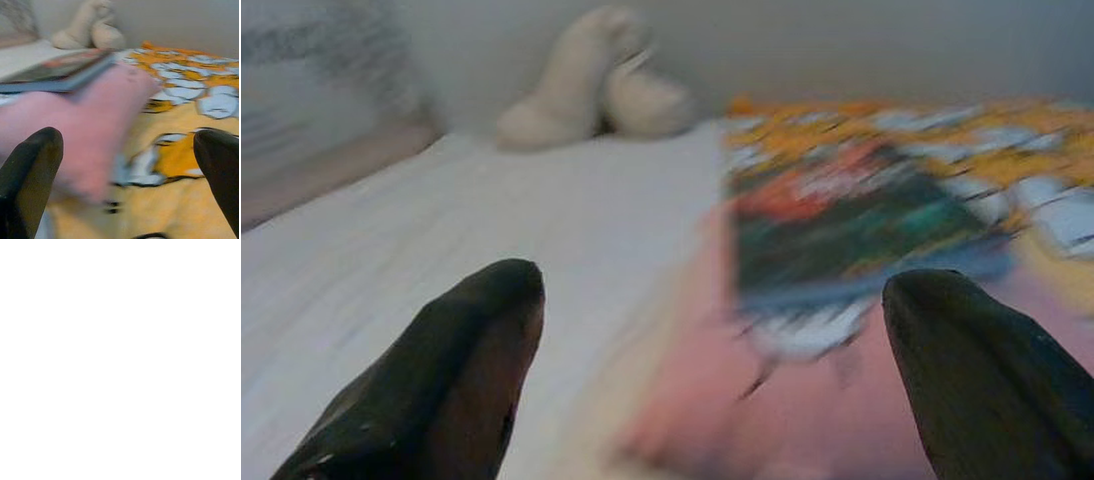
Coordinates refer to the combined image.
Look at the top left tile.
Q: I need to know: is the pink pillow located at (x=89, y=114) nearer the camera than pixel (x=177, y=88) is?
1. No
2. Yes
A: 2
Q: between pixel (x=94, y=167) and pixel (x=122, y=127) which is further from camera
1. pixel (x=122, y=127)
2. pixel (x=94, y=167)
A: 1
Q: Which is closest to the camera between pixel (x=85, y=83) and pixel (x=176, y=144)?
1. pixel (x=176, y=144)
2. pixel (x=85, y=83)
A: 2
